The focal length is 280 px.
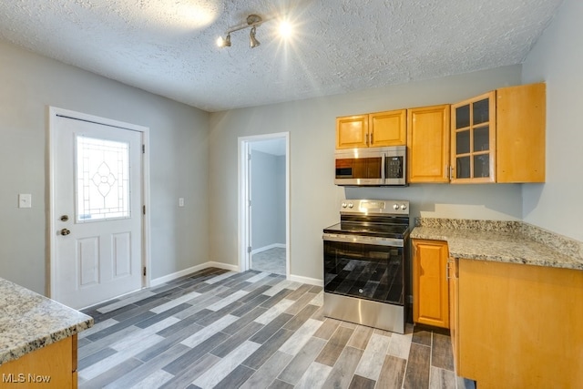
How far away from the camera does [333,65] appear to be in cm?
275

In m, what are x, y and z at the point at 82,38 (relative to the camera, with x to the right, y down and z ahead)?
(-1.71, -1.27, 2.28)

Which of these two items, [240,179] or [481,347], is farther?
[240,179]

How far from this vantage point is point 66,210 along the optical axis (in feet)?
9.18

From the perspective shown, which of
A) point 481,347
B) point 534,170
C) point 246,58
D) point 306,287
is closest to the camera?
point 481,347

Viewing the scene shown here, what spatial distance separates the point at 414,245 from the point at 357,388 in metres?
1.29

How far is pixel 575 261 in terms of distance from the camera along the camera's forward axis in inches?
60.3

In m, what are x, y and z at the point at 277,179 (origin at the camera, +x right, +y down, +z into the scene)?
(-0.33, -0.34, 6.43)

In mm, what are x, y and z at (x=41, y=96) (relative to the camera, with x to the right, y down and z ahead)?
(-2329, -916, 2594)

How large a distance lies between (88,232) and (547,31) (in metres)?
4.48

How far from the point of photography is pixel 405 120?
2838mm

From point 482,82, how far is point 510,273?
2067 millimetres

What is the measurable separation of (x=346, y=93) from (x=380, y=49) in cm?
106

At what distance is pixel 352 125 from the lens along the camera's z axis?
310cm

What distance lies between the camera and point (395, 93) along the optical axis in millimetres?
3227

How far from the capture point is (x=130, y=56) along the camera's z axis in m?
2.57

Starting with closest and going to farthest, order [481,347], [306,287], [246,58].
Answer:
[481,347] < [246,58] < [306,287]

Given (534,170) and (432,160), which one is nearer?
(534,170)

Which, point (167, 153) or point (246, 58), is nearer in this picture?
point (246, 58)

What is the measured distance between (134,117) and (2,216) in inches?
63.9

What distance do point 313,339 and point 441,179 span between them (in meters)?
1.91

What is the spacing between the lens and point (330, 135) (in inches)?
141

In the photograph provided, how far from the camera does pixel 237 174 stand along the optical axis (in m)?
4.27
